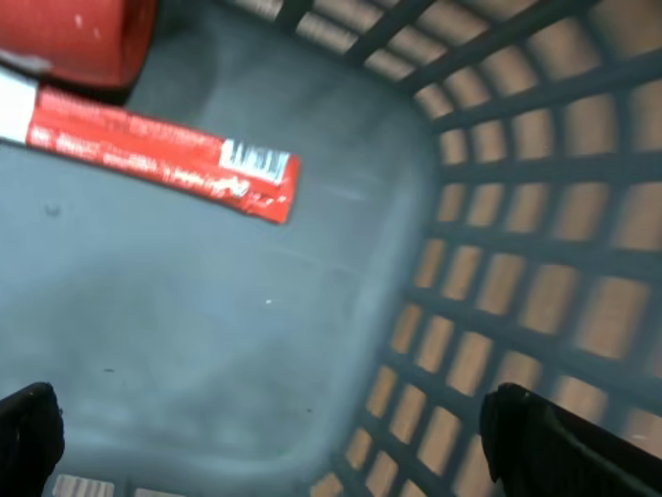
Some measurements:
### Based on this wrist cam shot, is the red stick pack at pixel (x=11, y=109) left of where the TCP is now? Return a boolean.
True

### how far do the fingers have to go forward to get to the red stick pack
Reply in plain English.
The gripper's remaining advance to be level with the red stick pack is 0.124 m.

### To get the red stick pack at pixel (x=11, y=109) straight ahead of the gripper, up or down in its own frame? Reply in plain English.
In gripper coordinates, pointing straight at the red stick pack at pixel (x=11, y=109) requires the gripper to move up.

